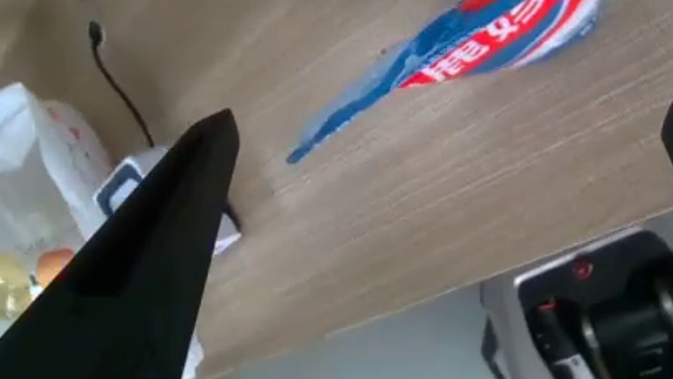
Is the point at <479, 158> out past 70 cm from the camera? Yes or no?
no
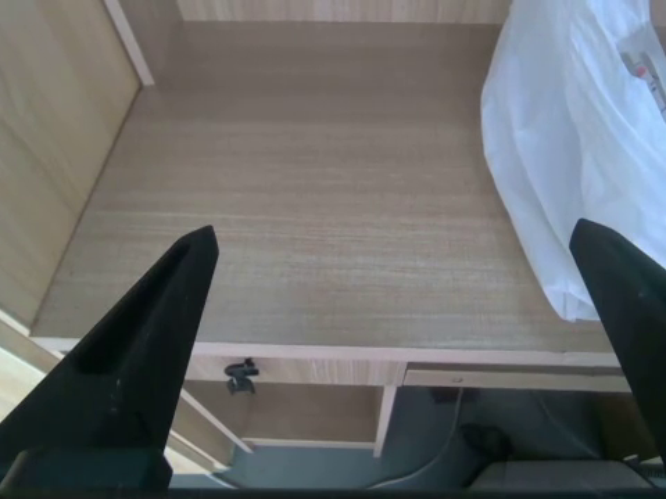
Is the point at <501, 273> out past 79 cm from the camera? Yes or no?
no
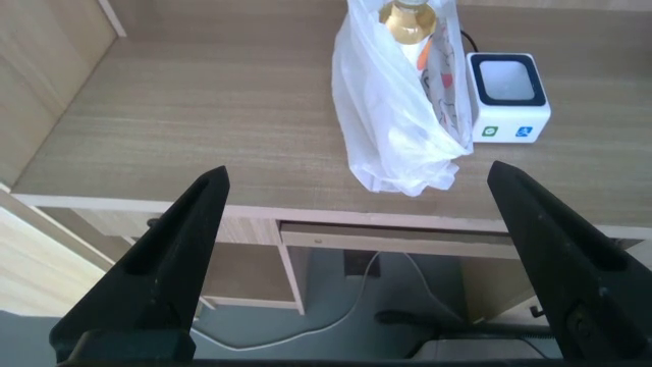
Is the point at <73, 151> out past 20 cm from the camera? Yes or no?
yes
